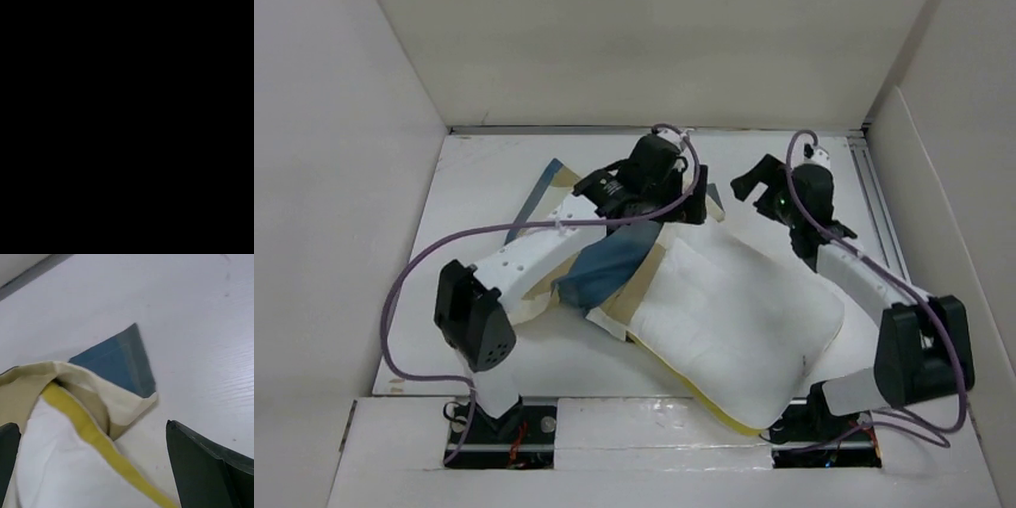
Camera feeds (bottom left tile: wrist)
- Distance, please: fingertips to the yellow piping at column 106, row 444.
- 15.6 centimeters.
